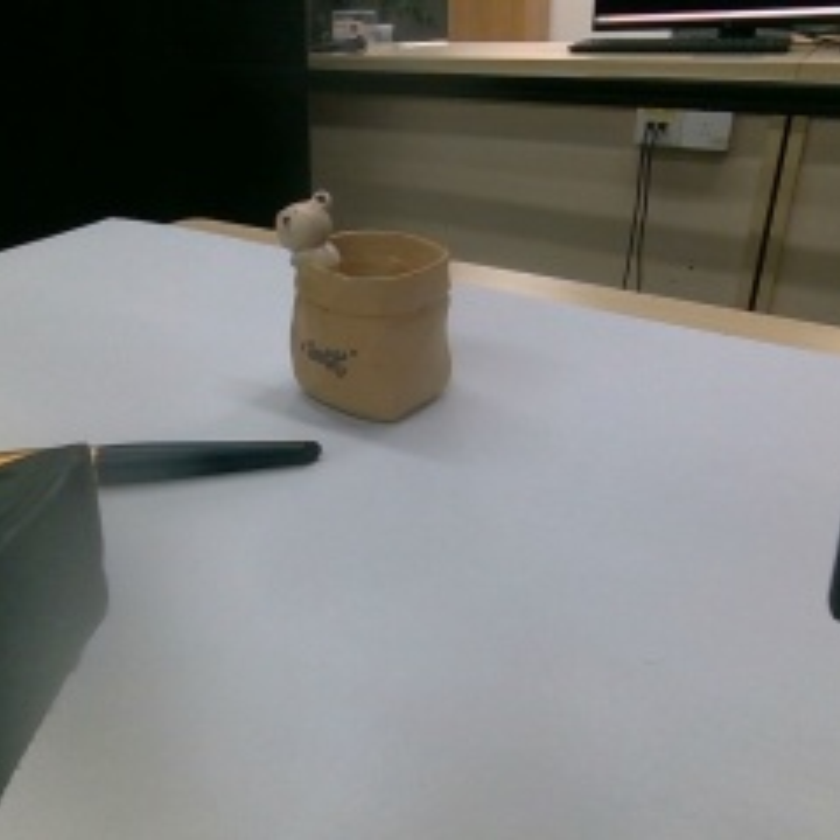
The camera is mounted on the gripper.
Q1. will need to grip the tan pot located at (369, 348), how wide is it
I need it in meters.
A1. 0.077m

